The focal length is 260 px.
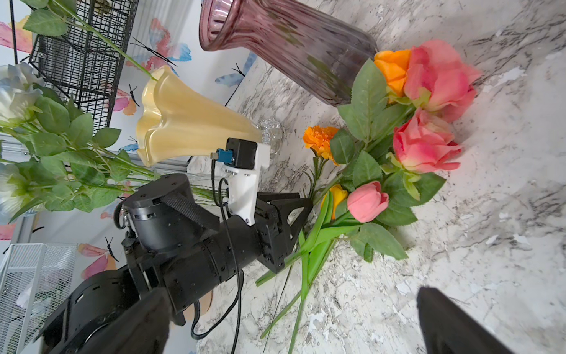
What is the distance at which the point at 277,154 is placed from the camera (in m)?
0.506

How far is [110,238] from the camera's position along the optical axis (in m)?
0.762

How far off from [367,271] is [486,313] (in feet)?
0.399

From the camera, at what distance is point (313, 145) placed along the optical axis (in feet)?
1.216

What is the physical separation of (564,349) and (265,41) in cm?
34.6

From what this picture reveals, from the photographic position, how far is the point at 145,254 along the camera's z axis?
0.783ft

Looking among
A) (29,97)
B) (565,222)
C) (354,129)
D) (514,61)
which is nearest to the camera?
(565,222)

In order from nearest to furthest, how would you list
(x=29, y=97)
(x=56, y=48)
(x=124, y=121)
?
(x=29, y=97) < (x=56, y=48) < (x=124, y=121)

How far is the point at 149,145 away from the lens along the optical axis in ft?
1.181

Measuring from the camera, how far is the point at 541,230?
8.21 inches

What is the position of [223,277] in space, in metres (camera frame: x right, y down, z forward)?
(-0.060, 0.095, 0.272)

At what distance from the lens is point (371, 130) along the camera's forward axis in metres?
0.297

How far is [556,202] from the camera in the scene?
0.664 ft

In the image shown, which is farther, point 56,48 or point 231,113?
point 56,48

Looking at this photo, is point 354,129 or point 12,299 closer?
point 354,129

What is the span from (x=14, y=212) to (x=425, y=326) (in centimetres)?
53.8

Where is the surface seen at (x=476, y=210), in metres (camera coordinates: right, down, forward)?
(0.185, 0.029, 0.244)

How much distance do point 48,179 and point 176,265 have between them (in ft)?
1.124

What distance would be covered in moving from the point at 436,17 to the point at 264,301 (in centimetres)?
48.3

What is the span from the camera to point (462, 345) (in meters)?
0.078

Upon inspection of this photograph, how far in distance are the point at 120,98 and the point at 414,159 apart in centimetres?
72.2

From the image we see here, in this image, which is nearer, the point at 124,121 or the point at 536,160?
the point at 536,160

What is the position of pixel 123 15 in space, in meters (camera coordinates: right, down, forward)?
(-0.287, -0.272, 0.450)
